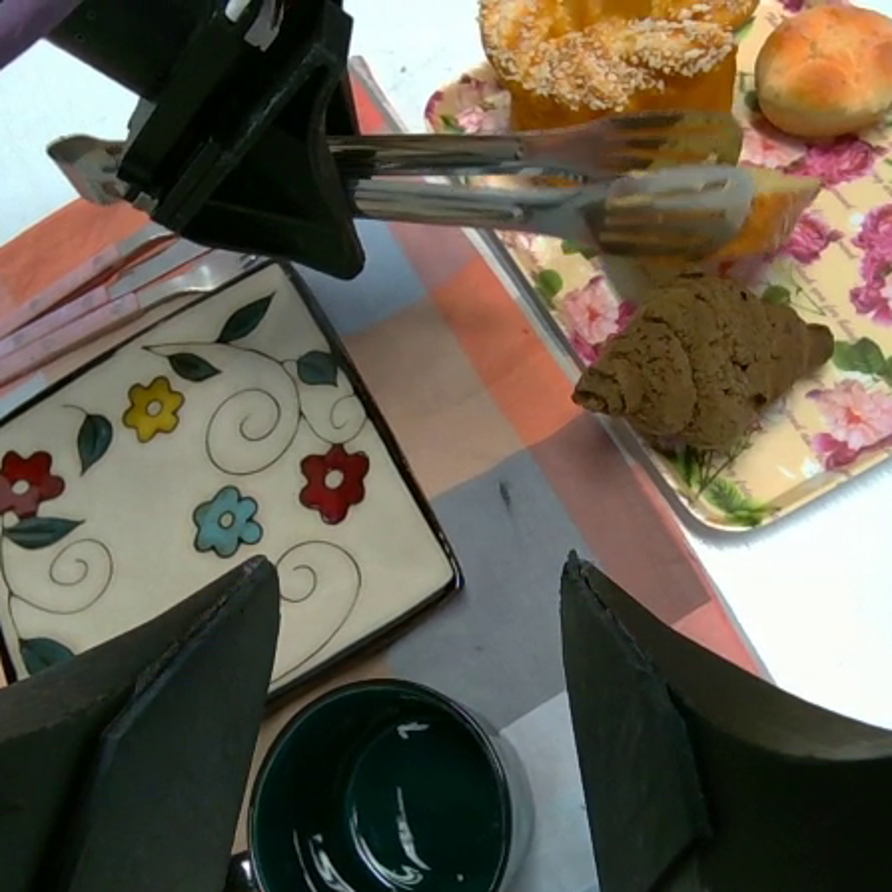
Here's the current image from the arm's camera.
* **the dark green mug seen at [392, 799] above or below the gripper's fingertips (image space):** below
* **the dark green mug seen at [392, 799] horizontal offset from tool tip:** 1.8cm to the left
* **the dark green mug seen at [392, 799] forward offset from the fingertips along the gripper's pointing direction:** 2.0cm
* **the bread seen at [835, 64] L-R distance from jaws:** 17.9cm to the right
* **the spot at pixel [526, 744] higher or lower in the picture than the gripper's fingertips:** lower
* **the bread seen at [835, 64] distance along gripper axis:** 29.3cm
